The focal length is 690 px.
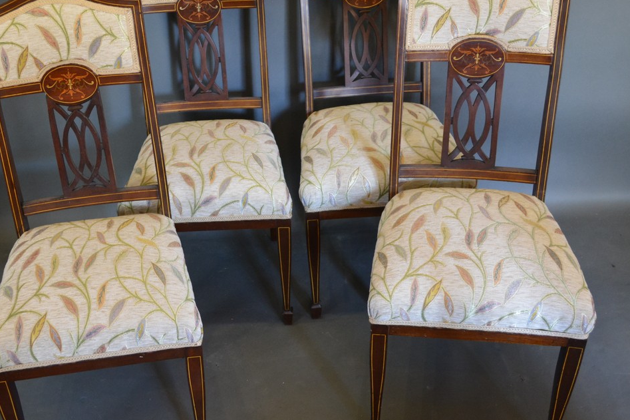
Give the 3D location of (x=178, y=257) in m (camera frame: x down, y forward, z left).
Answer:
(0.11, 1.56, 0.31)

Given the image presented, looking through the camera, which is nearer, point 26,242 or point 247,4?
point 26,242

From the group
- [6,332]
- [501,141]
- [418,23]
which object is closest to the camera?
[6,332]

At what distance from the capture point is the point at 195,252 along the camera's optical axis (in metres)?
2.35

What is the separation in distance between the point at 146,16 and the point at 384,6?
74cm

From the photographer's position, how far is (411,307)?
4.90 feet

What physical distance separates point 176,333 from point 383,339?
464mm

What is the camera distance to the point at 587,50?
230 cm

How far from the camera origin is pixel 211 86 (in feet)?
6.82

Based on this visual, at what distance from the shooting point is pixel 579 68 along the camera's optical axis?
7.66ft

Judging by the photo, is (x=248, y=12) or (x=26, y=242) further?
(x=248, y=12)

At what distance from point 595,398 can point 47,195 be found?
72.2 inches

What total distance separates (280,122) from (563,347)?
1214 mm

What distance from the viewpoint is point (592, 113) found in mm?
2417

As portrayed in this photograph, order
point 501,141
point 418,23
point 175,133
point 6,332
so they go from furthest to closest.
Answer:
point 501,141 → point 175,133 → point 418,23 → point 6,332

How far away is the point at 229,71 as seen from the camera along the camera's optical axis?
2248 mm

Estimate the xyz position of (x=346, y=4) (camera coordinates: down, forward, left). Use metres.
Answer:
(-0.62, 2.06, -0.09)

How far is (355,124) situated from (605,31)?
912 mm

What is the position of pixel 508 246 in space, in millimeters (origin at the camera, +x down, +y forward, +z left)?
(79, 1555, -424)

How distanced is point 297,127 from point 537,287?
1137 mm

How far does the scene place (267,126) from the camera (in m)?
2.10

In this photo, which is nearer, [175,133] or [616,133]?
[175,133]

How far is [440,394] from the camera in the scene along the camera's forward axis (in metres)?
1.83
